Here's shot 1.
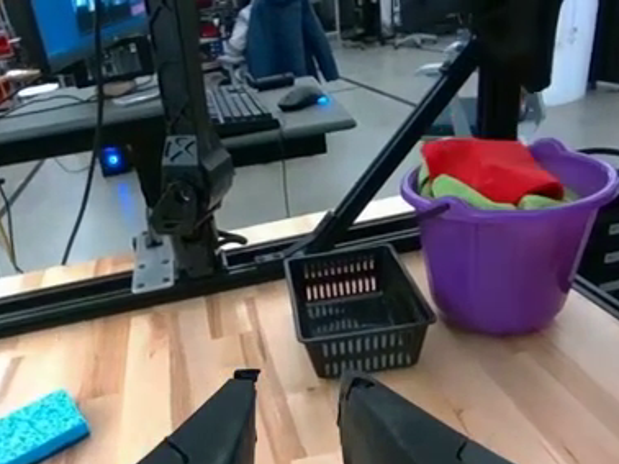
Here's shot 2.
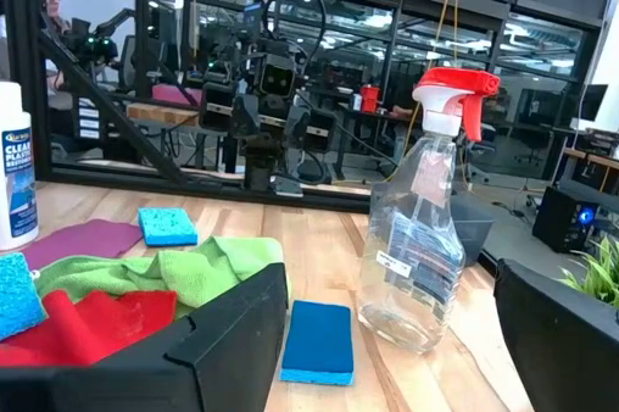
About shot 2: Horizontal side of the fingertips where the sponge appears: left
